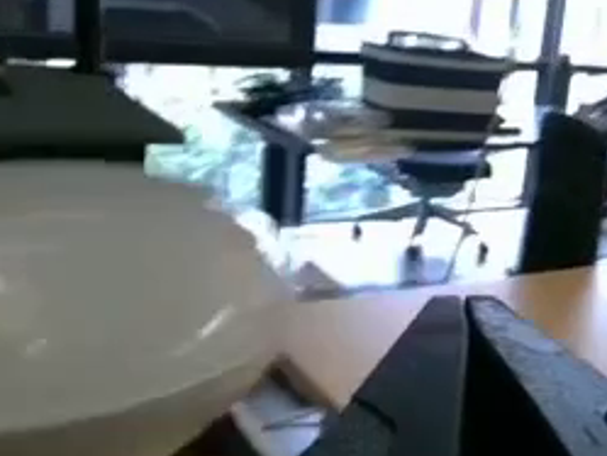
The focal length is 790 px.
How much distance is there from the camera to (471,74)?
2.29 meters

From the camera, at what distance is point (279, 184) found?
8.317 feet

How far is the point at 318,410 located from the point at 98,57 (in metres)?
0.81

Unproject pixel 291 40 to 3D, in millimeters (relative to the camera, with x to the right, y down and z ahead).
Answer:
(-44, -791, 3314)

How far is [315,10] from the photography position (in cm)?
331.2

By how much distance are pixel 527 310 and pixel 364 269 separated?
204.7 cm

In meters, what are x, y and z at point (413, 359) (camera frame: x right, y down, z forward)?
(0.012, 0.014, 0.083)

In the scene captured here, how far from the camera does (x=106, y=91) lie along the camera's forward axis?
114.9 centimetres

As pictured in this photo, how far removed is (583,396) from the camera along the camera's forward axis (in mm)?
73

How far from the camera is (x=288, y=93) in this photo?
2.55m

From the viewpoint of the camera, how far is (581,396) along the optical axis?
7.3 cm

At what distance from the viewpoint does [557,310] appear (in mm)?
1014

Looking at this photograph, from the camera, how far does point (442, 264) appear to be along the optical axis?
10.403 ft

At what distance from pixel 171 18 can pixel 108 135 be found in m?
2.35

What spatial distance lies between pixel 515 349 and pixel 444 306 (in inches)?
0.70

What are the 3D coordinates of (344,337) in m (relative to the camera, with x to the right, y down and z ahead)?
(0.050, 0.125, 0.914)
